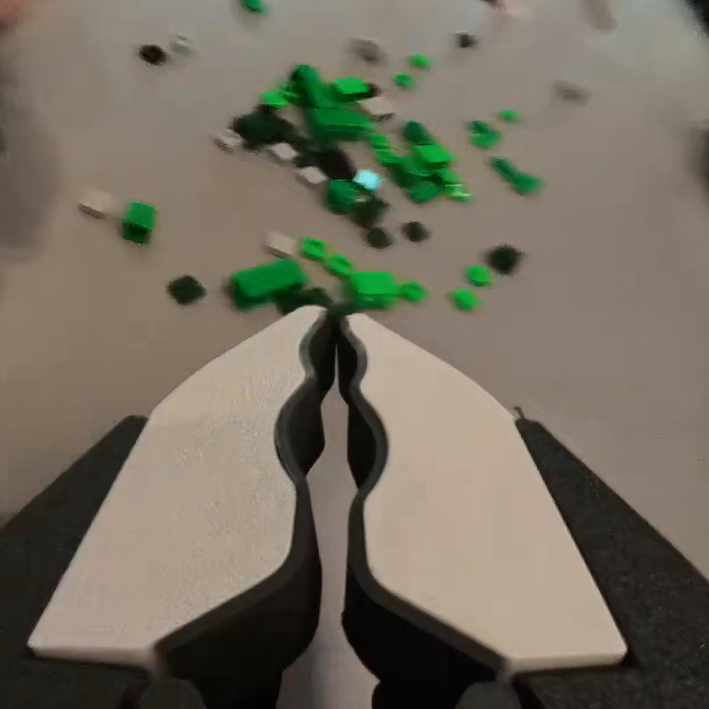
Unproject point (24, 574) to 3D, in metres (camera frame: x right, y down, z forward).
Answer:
(-0.038, 0.025, 0.069)

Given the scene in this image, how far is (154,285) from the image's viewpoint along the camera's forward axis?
190mm

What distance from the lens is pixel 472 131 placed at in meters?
0.32

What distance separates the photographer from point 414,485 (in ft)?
0.27

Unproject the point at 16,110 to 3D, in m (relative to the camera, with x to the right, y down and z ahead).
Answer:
(-0.116, -0.083, 0.207)

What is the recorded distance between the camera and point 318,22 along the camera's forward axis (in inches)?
12.74

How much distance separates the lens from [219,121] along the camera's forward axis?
24.7cm

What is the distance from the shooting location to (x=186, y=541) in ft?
0.24

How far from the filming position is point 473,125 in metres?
0.32

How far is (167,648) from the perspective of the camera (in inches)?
2.44

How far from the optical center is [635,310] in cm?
29.0
